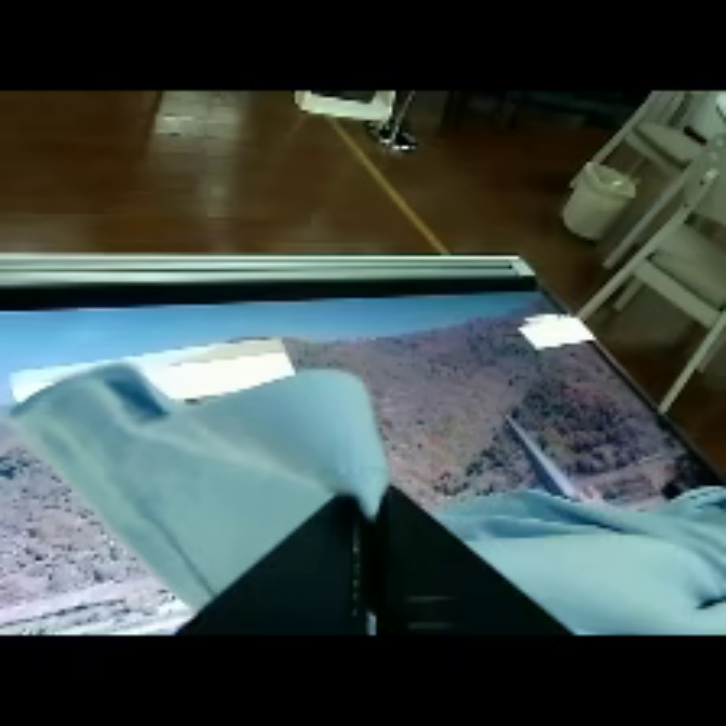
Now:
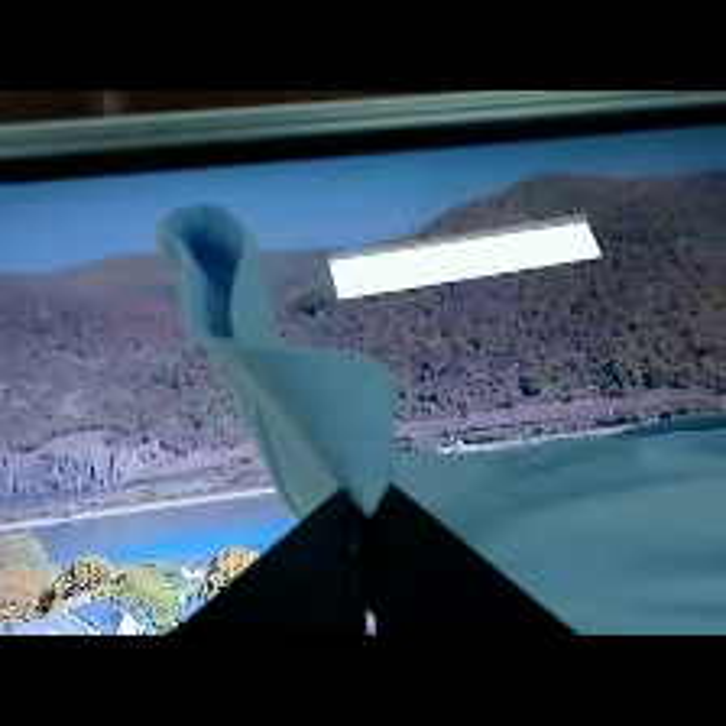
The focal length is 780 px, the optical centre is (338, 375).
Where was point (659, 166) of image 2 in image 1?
[342, 346]
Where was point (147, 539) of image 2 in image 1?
out of view
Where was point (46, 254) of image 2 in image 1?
out of view
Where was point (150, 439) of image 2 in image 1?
out of view
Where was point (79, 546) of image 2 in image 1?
out of view
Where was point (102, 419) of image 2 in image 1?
out of view
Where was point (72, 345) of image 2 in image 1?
out of view
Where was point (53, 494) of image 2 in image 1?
out of view
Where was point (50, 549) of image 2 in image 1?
out of view
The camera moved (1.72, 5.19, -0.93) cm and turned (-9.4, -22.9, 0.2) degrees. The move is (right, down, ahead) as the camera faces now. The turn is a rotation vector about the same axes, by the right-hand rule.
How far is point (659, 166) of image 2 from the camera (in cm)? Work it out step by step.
Same point in image 1: (342, 346)
Lens distortion: small
With the camera's turn undone = (342, 346) rotated by (9.4, 22.9, -0.2) degrees = (676, 205)
Disparity in y = 205 - 166 = 39 px
Pixels from centre = 205 - 375 = -170 px
Depth = (focal length * move down - pixels from centre * move ahead) / disparity = (780 * 5.19 - (-170) * (-0.93)) / 39 = (4048.2 - 158.1) / 39 = 3890.1 / 39 = 99.7 cm
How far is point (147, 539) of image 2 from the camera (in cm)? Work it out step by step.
Same point in image 1: out of view, so can't triangulate
Depth ≈ 66.4 cm
